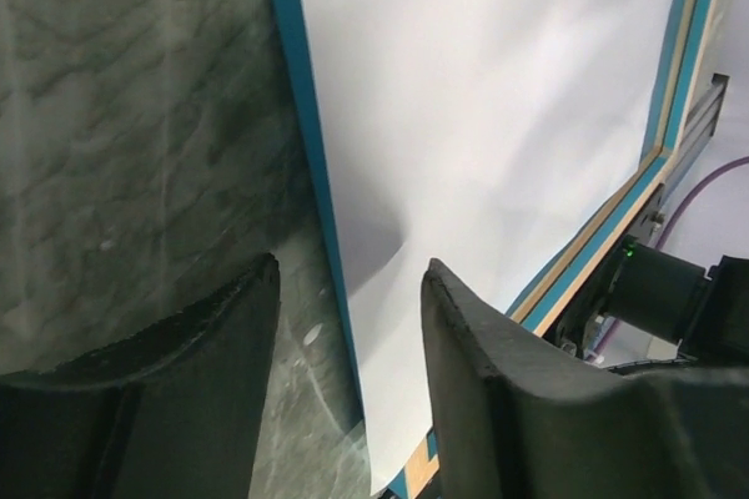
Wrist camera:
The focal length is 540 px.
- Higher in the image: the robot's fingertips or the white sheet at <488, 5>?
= the white sheet at <488, 5>
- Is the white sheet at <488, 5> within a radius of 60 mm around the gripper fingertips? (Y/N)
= N
